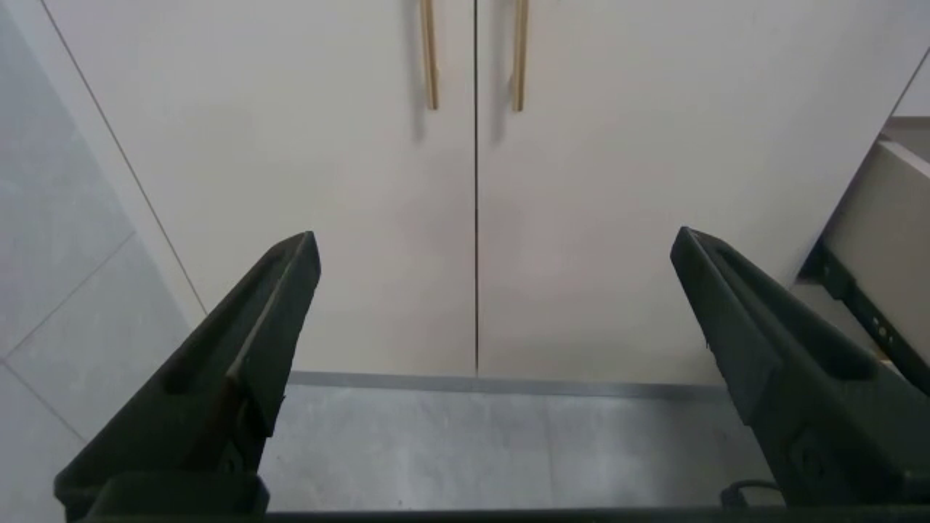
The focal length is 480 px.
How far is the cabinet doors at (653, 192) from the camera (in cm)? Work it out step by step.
Actual span ≈ 41.4 cm
Edges: (478, 192), (843, 192)
Apparent span = 843 - 478 = 365 px
Depth = focal length * actual span / apparent span = 480 * 41.4 / 365 = 54.4 cm
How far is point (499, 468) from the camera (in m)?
0.812
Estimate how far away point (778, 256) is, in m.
0.600
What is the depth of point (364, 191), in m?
0.571
